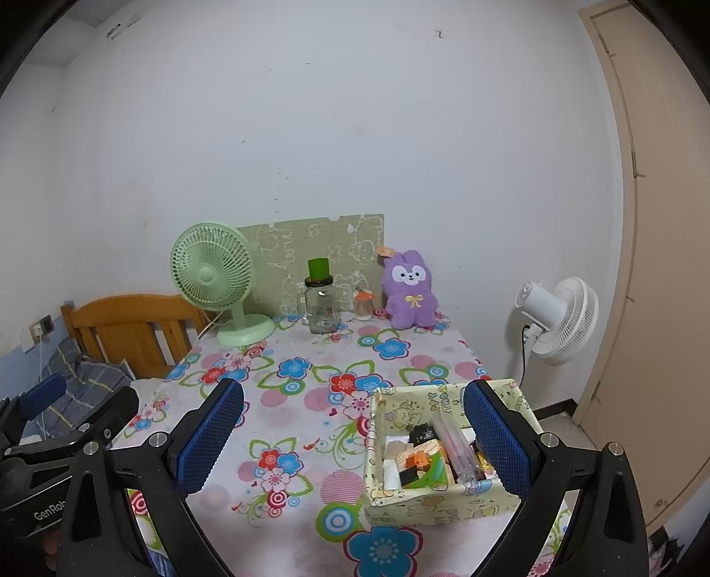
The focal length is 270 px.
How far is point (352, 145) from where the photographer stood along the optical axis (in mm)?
662

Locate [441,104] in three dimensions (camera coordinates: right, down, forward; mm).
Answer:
(258, -584, 609)

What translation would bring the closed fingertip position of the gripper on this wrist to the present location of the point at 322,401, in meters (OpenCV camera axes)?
(-0.054, 0.135, 0.334)

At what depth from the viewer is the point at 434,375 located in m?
0.50

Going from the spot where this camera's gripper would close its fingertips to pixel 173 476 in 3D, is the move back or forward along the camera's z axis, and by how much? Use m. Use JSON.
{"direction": "back", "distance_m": 0.075}

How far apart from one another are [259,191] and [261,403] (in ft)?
1.86

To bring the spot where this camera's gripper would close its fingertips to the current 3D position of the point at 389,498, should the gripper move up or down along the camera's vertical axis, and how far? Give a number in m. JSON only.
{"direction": "down", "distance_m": 0.131}

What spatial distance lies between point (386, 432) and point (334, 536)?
16.6 cm

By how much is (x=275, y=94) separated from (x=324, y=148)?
0.23m

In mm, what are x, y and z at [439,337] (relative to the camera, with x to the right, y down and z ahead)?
(210, 79, 639)

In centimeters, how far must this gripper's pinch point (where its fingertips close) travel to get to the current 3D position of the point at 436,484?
19.9

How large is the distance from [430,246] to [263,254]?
49.1 cm

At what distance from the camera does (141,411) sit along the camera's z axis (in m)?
0.41

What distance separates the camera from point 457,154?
0.67 meters

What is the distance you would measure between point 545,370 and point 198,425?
129.2 cm

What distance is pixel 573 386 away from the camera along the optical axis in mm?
1017

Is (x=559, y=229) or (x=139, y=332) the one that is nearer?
(x=559, y=229)

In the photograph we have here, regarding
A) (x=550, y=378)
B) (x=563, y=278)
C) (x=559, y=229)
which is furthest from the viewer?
(x=550, y=378)

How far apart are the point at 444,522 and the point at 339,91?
0.93 meters

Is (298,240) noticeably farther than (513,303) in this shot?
No

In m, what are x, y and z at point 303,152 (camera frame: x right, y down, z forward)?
(-0.137, -0.421, 0.666)

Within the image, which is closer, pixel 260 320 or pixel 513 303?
pixel 260 320

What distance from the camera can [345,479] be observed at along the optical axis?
30.5cm

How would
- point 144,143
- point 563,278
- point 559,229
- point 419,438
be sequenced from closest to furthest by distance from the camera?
point 419,438, point 144,143, point 559,229, point 563,278

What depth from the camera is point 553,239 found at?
2.481ft

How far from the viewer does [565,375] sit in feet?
3.23

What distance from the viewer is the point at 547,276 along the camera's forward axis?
80.6cm
